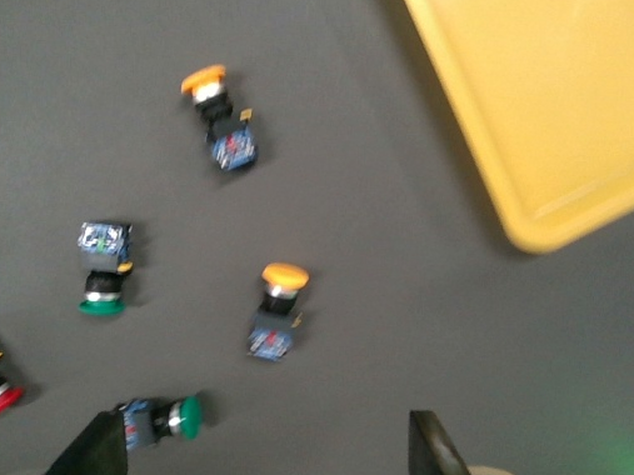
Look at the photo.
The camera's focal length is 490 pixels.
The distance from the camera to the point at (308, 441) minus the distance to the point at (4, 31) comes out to three inches.
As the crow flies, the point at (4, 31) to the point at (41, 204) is six inches.
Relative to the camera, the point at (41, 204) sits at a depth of sixteen inches.
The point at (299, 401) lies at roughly eighteen inches from the camera.
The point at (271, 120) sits seventeen inches from the camera.
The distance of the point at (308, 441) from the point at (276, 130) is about twelve inches.
